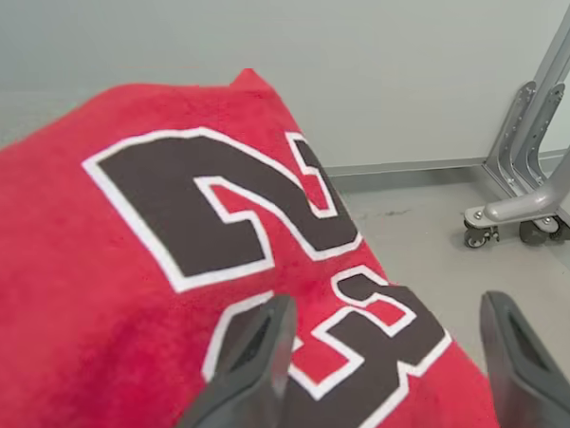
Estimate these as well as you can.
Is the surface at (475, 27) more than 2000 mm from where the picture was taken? No.
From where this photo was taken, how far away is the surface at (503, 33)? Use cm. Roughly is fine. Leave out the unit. 70
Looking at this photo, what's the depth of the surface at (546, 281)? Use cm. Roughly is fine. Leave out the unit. 70
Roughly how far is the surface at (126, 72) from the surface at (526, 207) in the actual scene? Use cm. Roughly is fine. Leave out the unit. 61
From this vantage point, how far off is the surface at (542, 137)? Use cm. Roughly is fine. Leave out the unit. 83
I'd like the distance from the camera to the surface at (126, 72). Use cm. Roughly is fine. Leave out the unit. 61
